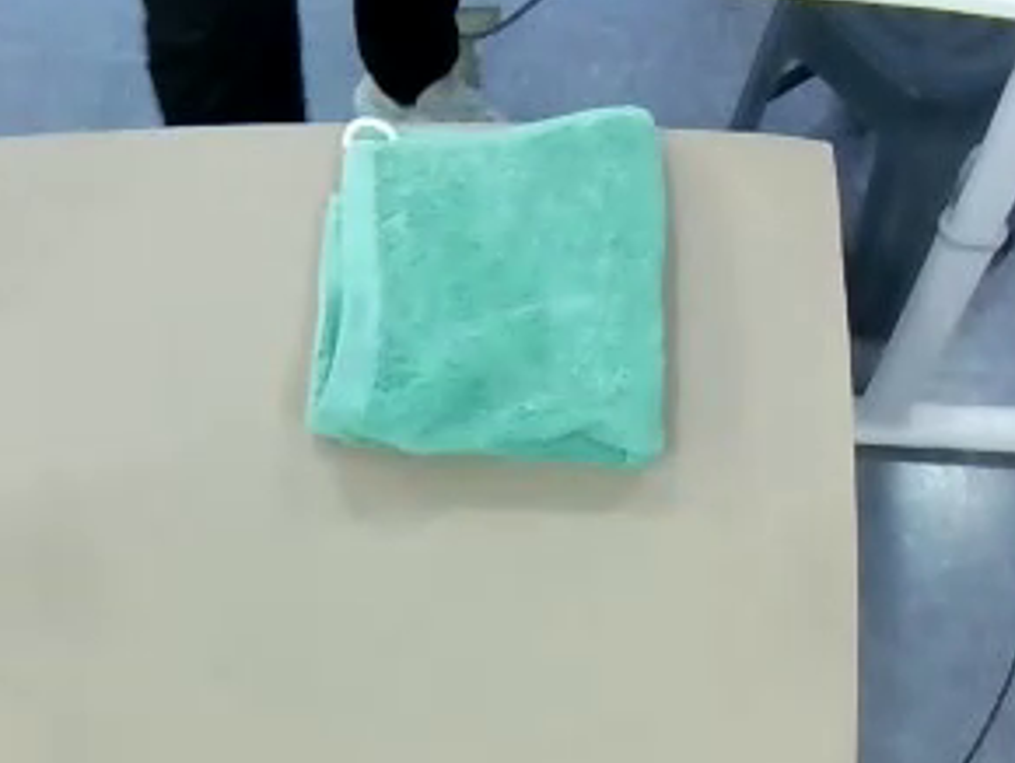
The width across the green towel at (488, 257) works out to 17 centimeters.
